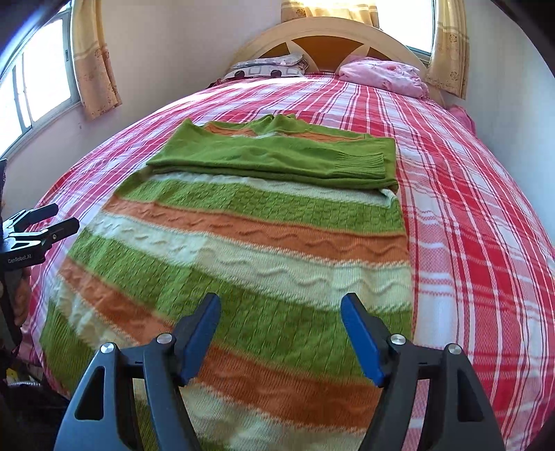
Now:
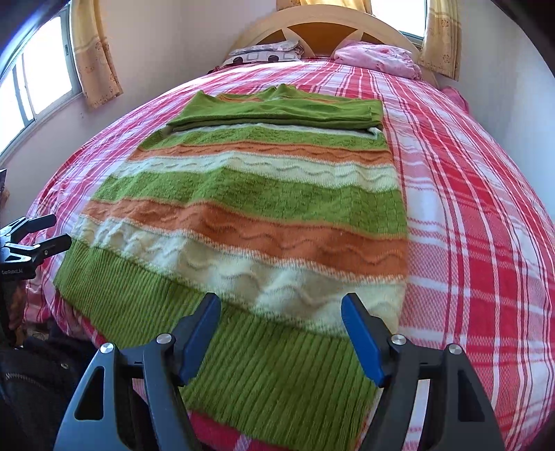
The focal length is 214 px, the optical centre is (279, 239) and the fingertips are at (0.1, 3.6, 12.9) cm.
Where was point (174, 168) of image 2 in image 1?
[143, 242]
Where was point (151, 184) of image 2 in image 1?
[119, 262]
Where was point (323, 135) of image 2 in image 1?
[324, 202]
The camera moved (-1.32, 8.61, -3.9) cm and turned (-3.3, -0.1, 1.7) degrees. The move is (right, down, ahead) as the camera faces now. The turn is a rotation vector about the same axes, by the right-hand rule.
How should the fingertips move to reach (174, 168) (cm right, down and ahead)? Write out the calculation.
In image 1: (143, 242)
Lens distortion: too large to triangulate
Depth by eye ~ 23.7 cm
Right of the camera ~ -13.2 cm
Down from the camera ~ -9.1 cm
From the fingertips = (right, down, depth) - fingertips = (-13.2, -9.1, 23.7) - (0.1, 3.6, 12.9) = (-13.3, -12.7, 10.8) cm
Between the fingers? no
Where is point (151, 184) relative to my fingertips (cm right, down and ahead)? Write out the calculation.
In image 1: (119, 262)
Lens distortion: too large to triangulate
Depth by eye ~ 21.8 cm
Right of the camera ~ -15.4 cm
Down from the camera ~ -6.7 cm
From the fingertips = (right, down, depth) - fingertips = (-15.4, -6.7, 21.8) - (0.1, 3.6, 12.9) = (-15.5, -10.3, 8.9) cm
Between the fingers? no
